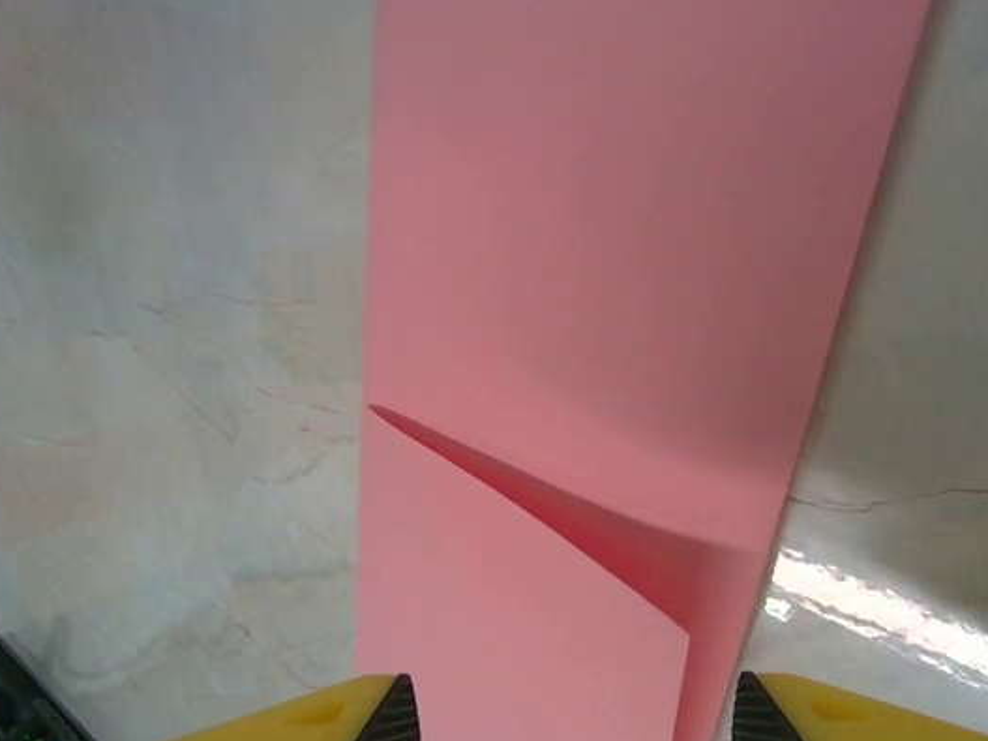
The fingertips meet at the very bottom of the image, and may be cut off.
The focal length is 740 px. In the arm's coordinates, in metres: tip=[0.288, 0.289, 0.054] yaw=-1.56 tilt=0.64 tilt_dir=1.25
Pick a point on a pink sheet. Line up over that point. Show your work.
Pink sheet: at (623, 169)
Going straight down, the gripper lands at: (715, 584)
Gap right in the image ≈ -0.017 m
Gap up in the image ≈ 0.068 m
Image right, in the arm's axes = (cos(yaw), sin(yaw)) = (cos(-1.56), sin(-1.56)) = (0.011, -1.000)
Image up, in the arm's axes = (-sin(yaw), cos(yaw)) = (1.000, 0.011)
Move = gap right · image right + gap up · image up = -0.017 · (0.011, -1.000) + 0.068 · (1.000, 0.011) = (0.068, 0.018) m
New position = tip + move = (0.288, 0.289) + (0.068, 0.018) = (0.356, 0.307) m
Distance to move = √(0.068² + 0.018²) = 0.070 m
Lined up already (within 0.02 m)? 0.070 ≥ 0.02, so no
